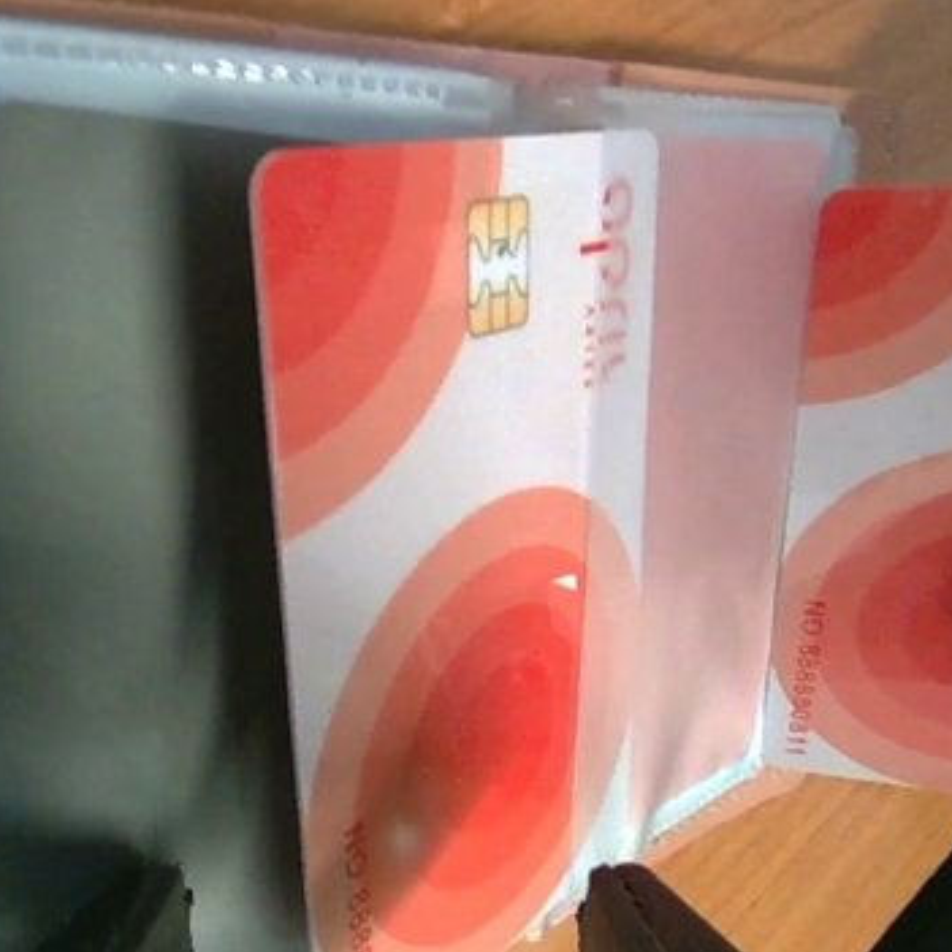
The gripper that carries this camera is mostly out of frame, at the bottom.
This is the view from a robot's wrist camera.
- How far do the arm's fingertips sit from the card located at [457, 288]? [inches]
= 2.2
